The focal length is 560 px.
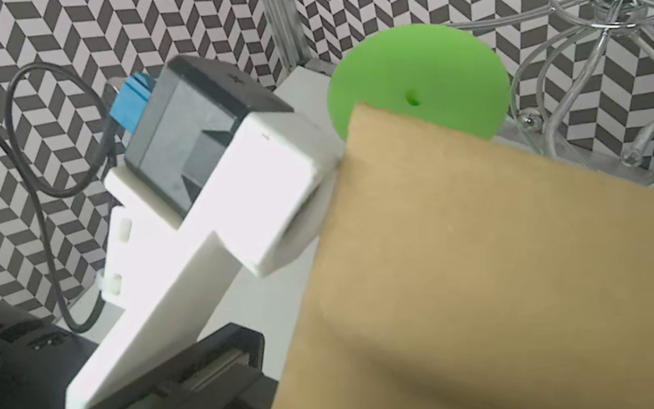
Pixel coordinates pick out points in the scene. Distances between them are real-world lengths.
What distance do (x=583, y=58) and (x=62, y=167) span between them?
537mm

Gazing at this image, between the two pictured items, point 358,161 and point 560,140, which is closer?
point 358,161

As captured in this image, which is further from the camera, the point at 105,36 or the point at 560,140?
the point at 560,140

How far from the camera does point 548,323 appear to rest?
0.121 meters

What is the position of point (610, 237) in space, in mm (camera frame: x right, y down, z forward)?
(47, 4, 115)

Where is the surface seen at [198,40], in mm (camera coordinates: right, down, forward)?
(-169, -203, 712)

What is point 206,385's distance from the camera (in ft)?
0.506

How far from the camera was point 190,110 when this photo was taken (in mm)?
126

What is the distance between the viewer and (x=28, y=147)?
55.6 centimetres

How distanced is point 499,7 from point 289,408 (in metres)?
0.531

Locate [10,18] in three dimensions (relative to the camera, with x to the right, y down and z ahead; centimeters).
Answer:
(-31.1, -17.2, 48.8)

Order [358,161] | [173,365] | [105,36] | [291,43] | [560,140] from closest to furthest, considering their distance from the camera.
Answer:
[358,161], [173,365], [105,36], [560,140], [291,43]

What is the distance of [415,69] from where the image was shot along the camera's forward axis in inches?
10.61

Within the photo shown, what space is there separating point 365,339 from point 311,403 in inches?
0.82

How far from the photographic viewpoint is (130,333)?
0.425ft

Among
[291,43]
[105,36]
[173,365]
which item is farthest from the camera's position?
[291,43]

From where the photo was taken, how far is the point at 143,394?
0.141 metres

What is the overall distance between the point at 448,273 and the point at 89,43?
56.2 centimetres

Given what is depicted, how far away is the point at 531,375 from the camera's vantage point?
12.4 cm

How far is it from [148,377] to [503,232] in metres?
0.092

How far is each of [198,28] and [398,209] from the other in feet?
2.109

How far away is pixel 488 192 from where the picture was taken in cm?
12.0

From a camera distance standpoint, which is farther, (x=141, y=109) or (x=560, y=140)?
(x=560, y=140)
